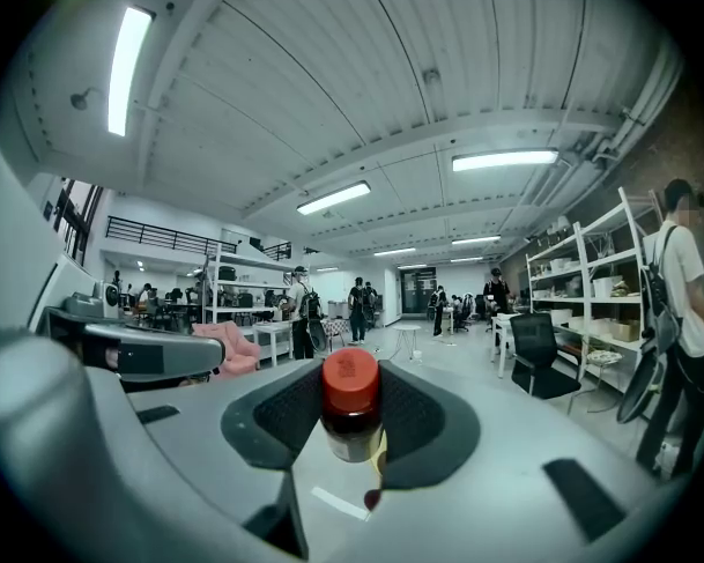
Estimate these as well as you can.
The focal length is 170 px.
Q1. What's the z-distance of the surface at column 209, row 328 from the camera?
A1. It's roughly 190.1 cm from the lens.

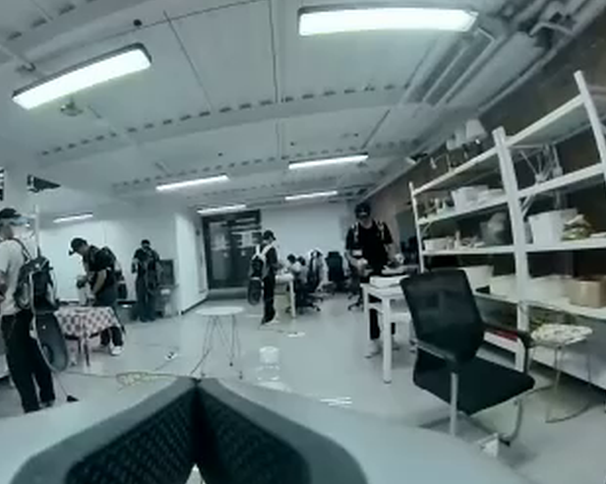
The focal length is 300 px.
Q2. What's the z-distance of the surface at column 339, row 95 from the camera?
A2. It's roughly 333.8 cm from the lens.

